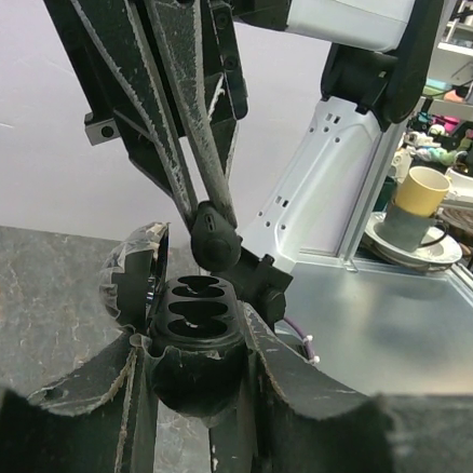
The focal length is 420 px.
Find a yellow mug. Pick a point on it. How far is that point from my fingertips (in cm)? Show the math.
Where the fingertips would meet: at (199, 312), depth ~ 14.9 cm
Yellow mug: at (424, 188), depth ~ 80.5 cm
Ahead = object depth - fingertip depth = 80.5 - 14.9 = 65.6 cm
Right of the fingertips ~ 42.5 cm
Down from the fingertips ~ -15.5 cm
Distance = sqrt(ahead**2 + right**2 + down**2) = sqrt(65.6**2 + 42.5**2 + (-15.5)**2) = 79.7 cm
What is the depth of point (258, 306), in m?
0.472
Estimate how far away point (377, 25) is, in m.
0.376
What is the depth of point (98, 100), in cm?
19.9
